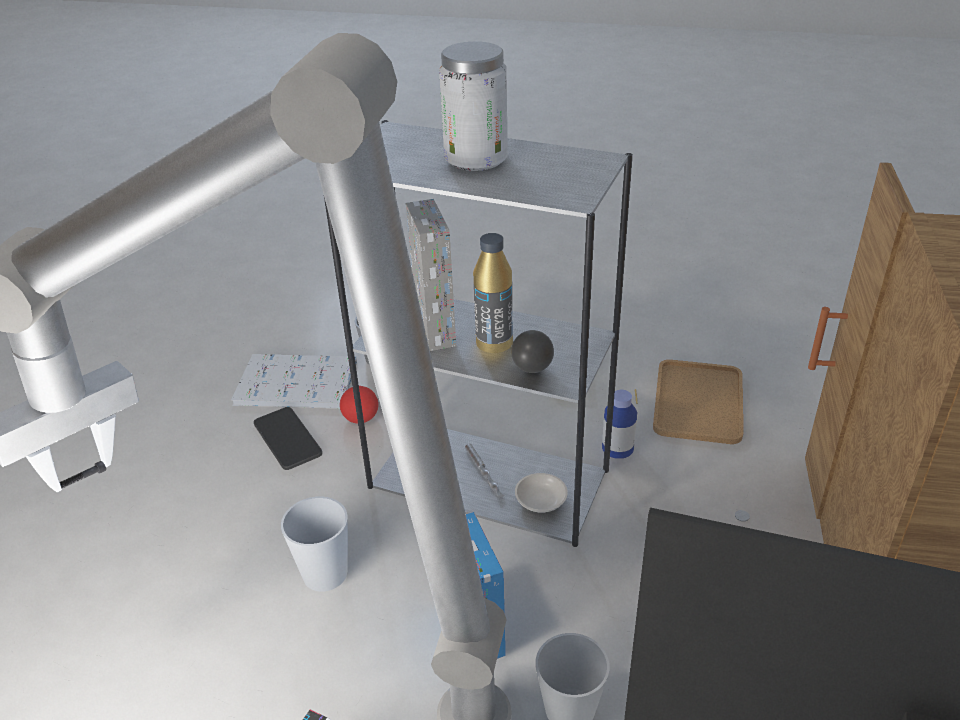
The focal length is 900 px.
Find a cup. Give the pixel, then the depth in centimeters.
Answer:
(571, 675), 111.5 centimeters

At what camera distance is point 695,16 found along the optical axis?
315.8 cm

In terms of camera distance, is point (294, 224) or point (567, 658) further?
point (294, 224)

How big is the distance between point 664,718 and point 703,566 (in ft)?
0.778

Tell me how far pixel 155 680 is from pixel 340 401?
1.747 ft

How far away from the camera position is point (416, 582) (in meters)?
1.270

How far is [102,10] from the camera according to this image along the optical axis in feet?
11.749

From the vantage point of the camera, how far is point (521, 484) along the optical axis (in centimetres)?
138.9

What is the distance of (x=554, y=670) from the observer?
110.4 centimetres

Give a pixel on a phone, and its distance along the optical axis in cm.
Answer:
[287,438], 150.8 cm

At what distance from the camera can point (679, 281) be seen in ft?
6.135

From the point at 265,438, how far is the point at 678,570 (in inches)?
35.57

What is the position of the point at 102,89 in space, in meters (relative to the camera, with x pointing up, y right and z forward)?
(0.860, -1.200, 2.874)

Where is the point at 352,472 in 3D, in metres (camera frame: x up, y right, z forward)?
(-0.180, -0.205, 1.450)

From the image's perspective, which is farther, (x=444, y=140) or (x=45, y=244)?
(x=444, y=140)

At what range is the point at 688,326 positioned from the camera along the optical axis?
1.741m

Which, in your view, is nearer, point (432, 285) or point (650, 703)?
point (650, 703)

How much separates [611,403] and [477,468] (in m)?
0.247

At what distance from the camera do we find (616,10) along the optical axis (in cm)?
321.0
